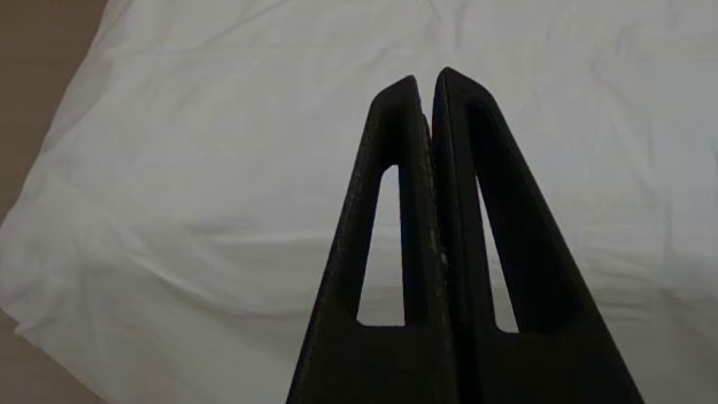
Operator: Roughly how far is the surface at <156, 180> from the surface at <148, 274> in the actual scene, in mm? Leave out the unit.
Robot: 57
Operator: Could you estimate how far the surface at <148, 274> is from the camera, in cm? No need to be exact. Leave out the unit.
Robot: 45
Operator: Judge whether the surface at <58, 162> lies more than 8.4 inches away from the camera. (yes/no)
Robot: yes
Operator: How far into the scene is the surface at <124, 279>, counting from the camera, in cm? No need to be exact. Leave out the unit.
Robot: 46
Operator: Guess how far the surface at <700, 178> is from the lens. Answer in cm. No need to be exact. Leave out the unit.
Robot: 45
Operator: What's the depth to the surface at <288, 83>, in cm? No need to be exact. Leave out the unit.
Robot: 51
